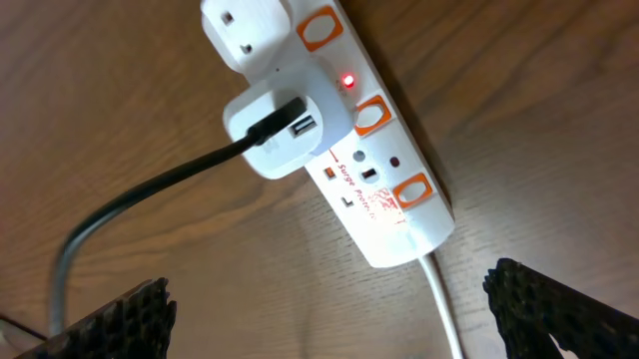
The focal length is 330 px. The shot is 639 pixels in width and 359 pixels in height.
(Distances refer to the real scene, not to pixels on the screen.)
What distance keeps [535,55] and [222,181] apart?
22.7 centimetres

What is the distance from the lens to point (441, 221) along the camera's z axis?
0.204 metres

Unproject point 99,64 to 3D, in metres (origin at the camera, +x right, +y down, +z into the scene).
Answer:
(-0.167, -0.088, 0.246)

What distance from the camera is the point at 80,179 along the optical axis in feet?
1.027

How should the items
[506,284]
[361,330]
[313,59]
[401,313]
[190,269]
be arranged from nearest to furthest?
1. [506,284]
2. [313,59]
3. [401,313]
4. [361,330]
5. [190,269]

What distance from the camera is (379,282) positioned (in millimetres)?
271

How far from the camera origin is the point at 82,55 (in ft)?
0.810

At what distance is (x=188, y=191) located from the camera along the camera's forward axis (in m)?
0.281

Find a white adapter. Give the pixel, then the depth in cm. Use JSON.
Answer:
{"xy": [284, 154], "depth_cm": 17.2}

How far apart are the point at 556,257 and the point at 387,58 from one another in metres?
0.177

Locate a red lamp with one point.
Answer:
[346,81]

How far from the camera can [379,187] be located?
0.656ft

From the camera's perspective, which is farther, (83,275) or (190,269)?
(83,275)

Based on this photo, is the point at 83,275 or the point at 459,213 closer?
the point at 459,213

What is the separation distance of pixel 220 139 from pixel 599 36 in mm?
236

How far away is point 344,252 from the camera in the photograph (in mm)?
266

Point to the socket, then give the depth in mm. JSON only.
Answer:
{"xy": [383, 164], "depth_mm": 193}

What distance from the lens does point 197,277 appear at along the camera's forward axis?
1.093 feet

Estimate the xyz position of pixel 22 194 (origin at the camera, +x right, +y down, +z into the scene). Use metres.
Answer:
(-0.321, 0.018, 0.350)

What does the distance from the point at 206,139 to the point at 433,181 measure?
0.557 feet
